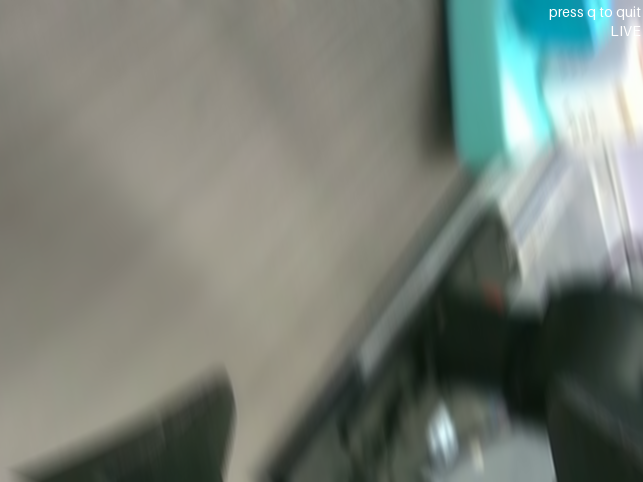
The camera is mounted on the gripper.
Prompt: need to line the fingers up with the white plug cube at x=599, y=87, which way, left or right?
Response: right

